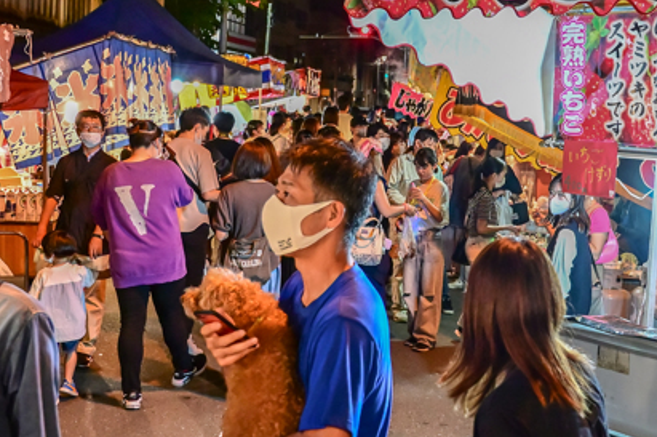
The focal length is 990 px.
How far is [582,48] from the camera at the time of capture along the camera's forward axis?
5.66 m

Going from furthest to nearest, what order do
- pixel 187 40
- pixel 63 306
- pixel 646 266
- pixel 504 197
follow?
1. pixel 187 40
2. pixel 504 197
3. pixel 63 306
4. pixel 646 266

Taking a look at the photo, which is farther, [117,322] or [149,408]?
[117,322]

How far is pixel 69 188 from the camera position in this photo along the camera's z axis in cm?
817

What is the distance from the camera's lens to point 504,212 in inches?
380

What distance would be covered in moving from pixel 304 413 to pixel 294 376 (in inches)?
4.6

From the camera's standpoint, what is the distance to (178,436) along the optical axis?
22.5 feet

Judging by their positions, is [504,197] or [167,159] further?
[504,197]

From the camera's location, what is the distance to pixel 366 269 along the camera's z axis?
28.6ft

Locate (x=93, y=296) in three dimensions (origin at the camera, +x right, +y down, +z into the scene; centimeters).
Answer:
(-187, 64, 859)

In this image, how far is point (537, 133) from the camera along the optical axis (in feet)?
20.6

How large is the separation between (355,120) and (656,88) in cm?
1669

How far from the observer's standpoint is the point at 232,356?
8.36 feet

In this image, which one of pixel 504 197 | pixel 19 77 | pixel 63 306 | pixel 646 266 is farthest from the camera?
pixel 19 77

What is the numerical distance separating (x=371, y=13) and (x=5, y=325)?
11.4 feet

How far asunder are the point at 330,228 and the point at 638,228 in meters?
4.48

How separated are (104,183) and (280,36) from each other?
192ft

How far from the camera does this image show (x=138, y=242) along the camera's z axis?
24.2 ft

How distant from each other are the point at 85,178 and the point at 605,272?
13.3ft

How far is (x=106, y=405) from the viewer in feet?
24.9

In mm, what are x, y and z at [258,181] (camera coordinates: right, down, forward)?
(-483, -267, 7430)

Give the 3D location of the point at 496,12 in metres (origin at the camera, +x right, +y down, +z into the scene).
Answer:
(0.84, -1.03, 4.87)

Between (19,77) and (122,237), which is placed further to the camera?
(19,77)
